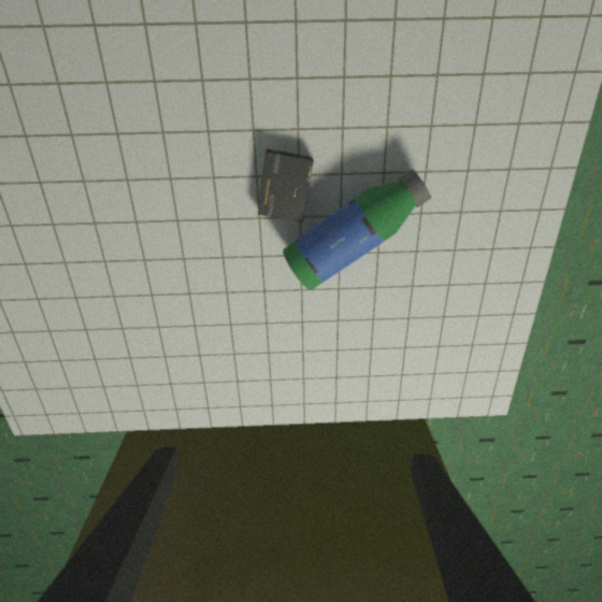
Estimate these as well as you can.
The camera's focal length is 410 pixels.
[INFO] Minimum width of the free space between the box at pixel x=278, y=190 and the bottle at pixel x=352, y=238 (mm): 9 mm
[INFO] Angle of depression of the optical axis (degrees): 62°
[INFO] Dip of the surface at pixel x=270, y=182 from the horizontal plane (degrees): 0°
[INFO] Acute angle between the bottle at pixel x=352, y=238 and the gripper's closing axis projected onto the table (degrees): 38°
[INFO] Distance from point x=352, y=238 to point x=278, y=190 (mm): 74 mm
